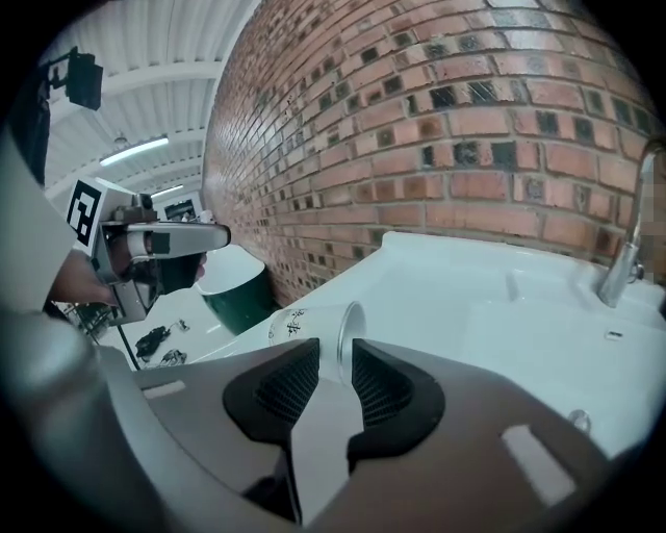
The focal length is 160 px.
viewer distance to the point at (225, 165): 1.2 m
